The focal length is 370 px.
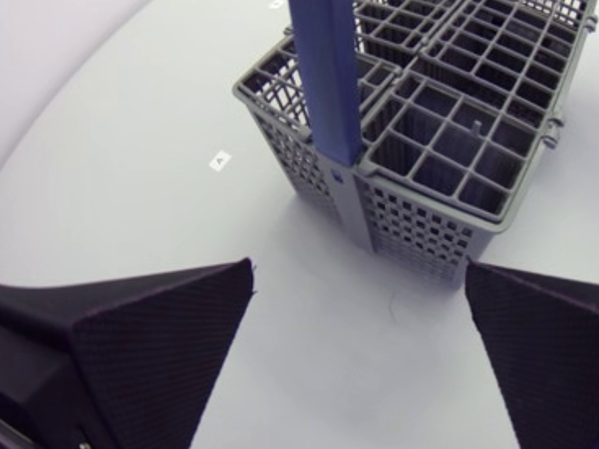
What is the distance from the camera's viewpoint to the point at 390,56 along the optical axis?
171 mm

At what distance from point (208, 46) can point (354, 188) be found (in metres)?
0.336

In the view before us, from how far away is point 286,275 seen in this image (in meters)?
0.262

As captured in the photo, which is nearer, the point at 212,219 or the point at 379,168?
the point at 379,168

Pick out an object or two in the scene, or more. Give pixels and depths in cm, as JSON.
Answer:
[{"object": "basket", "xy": [428, 90], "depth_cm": 15.2}]

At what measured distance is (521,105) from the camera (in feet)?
0.444

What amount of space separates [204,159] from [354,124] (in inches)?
8.74

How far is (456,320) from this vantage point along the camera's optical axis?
0.219 m

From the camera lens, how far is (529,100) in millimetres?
142

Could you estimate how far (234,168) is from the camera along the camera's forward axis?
31.1cm

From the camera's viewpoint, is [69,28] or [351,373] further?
[69,28]

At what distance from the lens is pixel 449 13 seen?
0.168 meters

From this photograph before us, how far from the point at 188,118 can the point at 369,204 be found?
9.86 inches

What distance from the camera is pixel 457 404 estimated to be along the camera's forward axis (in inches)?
7.81

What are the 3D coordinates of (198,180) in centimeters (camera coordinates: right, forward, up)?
(-9.0, 31.7, 3.7)

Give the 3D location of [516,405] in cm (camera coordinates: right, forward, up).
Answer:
(4.8, 6.9, -4.5)

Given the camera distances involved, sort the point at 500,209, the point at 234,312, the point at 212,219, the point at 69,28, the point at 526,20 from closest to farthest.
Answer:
the point at 234,312, the point at 500,209, the point at 526,20, the point at 212,219, the point at 69,28

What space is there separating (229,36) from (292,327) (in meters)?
0.335
